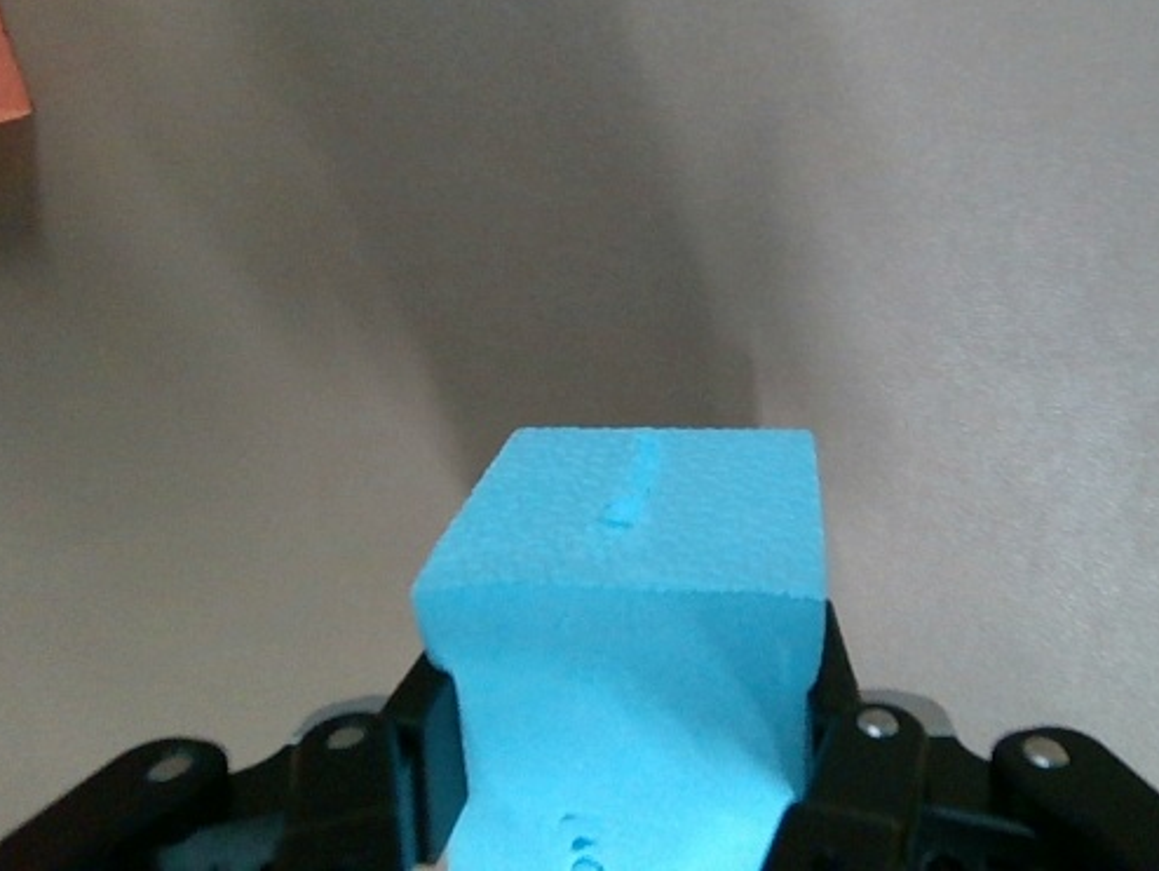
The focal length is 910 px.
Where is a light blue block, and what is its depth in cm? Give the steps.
Pixel: (620, 599)
Endpoints: (428, 650), (819, 650)
Size in the image = 819 - 428 = 391 px
Real size ≈ 5.4 cm
Depth = focal length × real size / size in the image = 910 × 5.4 / 391 = 12.6 cm
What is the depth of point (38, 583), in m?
0.244
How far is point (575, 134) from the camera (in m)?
0.208
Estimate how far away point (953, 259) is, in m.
0.203
